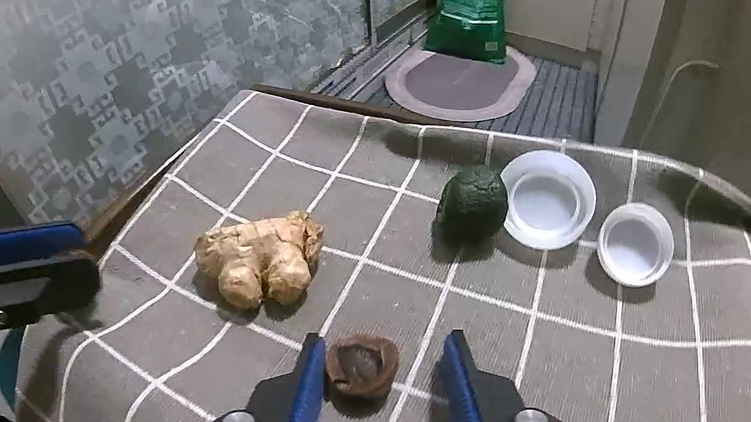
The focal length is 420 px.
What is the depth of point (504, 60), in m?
1.232
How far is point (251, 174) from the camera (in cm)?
18.5
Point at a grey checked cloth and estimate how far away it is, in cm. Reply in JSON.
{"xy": [555, 340], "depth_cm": 12.8}
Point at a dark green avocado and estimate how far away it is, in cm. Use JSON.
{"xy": [472, 205], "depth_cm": 14.6}
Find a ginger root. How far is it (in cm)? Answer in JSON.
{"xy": [260, 260], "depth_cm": 13.7}
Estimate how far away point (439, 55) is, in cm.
123.8
